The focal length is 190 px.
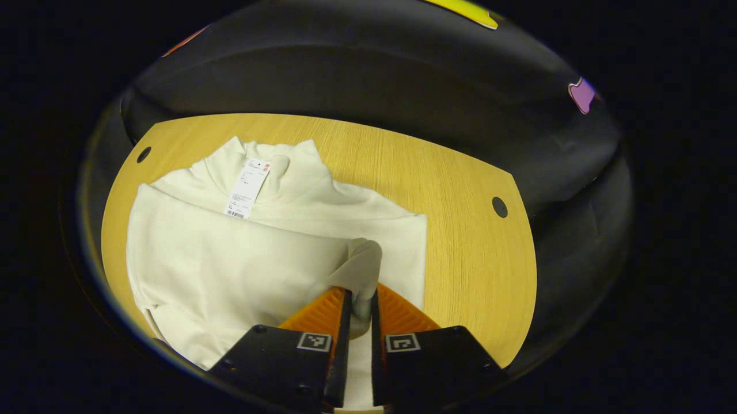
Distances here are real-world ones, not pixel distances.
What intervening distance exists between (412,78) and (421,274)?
370 mm

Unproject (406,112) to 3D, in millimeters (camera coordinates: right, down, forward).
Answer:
(83, -234, 321)

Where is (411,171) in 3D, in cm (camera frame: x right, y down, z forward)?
(8.6, -9.0, 33.3)

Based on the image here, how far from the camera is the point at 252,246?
192 mm

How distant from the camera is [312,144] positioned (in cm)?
29.1

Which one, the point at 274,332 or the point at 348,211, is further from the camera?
the point at 348,211

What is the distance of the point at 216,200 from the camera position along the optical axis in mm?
219

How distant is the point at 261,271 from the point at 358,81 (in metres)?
0.363

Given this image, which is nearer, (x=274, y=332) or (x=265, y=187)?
(x=274, y=332)

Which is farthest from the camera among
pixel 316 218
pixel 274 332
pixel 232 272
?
pixel 316 218

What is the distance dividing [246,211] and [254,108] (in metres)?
0.272

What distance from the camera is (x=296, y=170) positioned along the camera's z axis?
26.6cm

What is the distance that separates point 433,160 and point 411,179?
0.094 metres

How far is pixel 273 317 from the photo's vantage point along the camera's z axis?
0.155 meters

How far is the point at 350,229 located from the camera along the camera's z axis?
24.7 cm

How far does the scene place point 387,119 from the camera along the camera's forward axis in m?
0.342

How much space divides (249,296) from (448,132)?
1.621 feet

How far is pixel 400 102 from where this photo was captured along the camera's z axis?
293mm

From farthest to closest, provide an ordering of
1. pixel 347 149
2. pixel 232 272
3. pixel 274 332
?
1. pixel 347 149
2. pixel 232 272
3. pixel 274 332

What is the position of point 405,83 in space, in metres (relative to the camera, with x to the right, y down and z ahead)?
(0.070, -0.264, 0.246)

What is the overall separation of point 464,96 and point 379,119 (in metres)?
0.191

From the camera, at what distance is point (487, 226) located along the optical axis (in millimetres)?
312

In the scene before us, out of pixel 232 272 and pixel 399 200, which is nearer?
pixel 232 272
